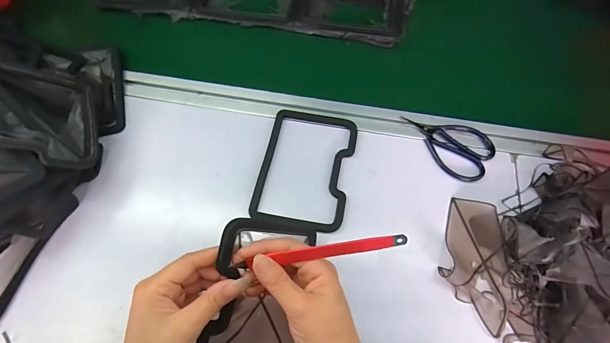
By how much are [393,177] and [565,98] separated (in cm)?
54.2

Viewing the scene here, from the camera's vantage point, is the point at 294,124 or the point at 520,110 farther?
the point at 520,110

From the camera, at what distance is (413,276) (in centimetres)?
34.7

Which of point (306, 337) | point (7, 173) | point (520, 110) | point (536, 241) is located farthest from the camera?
point (520, 110)

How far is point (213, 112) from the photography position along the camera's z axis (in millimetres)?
429

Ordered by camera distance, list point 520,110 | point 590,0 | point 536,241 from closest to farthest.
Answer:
point 536,241
point 590,0
point 520,110

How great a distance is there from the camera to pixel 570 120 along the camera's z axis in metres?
0.673

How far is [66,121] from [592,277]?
553 mm

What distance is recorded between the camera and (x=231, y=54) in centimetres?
47.4

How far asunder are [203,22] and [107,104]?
189 mm

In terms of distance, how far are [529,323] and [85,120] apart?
0.508 m

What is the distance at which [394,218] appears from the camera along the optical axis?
1.225 feet

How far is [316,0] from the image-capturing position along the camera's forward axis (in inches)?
20.69

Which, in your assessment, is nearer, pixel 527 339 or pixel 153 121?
pixel 527 339

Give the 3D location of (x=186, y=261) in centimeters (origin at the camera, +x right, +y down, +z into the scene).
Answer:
(-9.7, 7.4, 26.8)

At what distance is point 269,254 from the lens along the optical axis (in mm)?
267

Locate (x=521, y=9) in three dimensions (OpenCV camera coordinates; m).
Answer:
(0.476, -0.357, 0.723)

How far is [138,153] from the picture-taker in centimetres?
40.3

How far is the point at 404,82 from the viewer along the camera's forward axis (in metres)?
0.934

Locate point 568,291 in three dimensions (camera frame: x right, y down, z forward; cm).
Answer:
(25.2, 11.5, 31.5)

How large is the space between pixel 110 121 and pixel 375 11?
0.419 metres

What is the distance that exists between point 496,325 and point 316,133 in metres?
0.279

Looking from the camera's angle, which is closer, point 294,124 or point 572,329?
point 572,329
